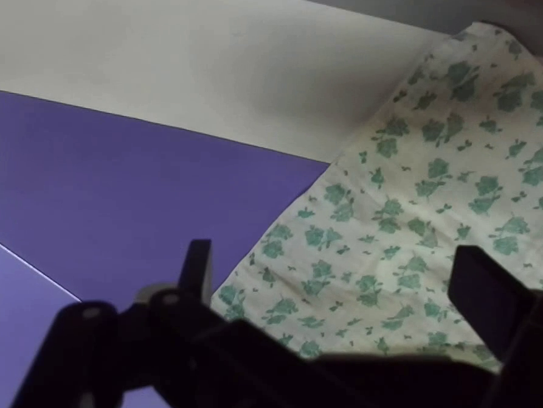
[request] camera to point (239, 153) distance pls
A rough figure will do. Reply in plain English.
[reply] The camera is separated from point (239, 153) by 30 cm.
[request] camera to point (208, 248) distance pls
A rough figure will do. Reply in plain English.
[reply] The camera is separated from point (208, 248) by 15 cm.
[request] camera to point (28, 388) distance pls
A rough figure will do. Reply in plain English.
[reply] The camera is separated from point (28, 388) by 8 cm.
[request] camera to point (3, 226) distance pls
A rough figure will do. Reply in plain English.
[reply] The camera is separated from point (3, 226) by 31 cm.
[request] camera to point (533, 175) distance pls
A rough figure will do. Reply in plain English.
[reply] The camera is separated from point (533, 175) by 30 cm.
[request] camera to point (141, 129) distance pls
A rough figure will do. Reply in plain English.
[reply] The camera is separated from point (141, 129) by 29 cm.
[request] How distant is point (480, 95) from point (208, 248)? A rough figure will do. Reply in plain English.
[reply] The real-world distance between point (208, 248) and point (480, 95) is approximately 22 cm.
